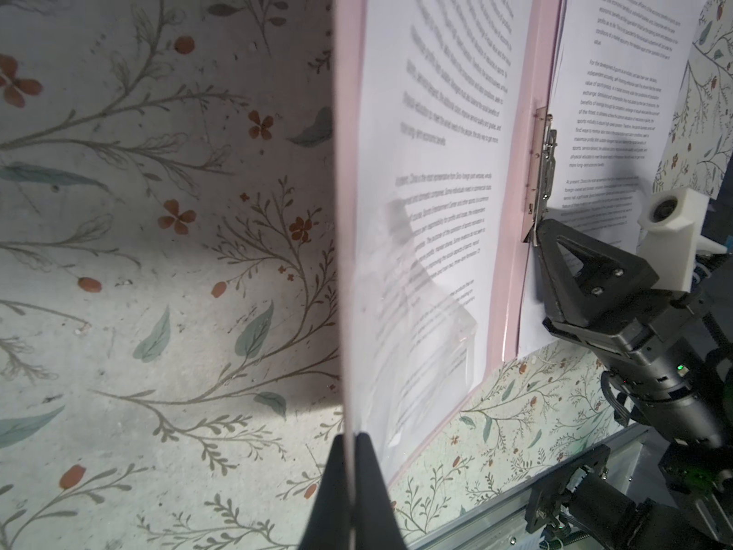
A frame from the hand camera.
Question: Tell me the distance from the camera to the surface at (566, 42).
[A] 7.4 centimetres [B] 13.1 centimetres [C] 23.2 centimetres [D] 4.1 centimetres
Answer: C

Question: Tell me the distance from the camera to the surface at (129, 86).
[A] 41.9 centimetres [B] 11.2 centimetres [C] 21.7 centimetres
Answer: B

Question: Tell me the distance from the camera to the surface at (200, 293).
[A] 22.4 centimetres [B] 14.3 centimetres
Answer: B

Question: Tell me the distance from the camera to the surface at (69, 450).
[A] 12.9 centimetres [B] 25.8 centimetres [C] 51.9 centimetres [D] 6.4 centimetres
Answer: A

